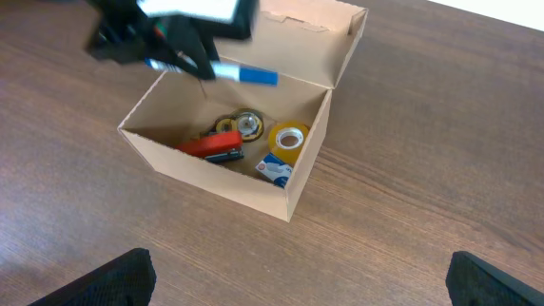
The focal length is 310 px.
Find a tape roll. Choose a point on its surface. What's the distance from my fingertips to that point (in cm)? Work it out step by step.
Where the fingertips would meet: pixel (300, 264), depth ≈ 9.5 cm
Tape roll: pixel (288, 136), depth ≈ 41.9 cm
Ahead = object depth - fingertip depth = 41.9 - 9.5 = 32.4 cm
Right of the fingertips ≈ -1.7 cm
Down from the fingertips ≈ -5.5 cm
Straight-line distance = √(ahead² + right² + down²) = √(32.4² + (-1.7)² + (-5.5)²) = 32.9 cm
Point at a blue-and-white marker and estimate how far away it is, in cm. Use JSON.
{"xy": [238, 72], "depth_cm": 31.2}
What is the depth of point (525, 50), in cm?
52.6
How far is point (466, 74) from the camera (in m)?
0.497
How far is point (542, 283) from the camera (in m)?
0.343
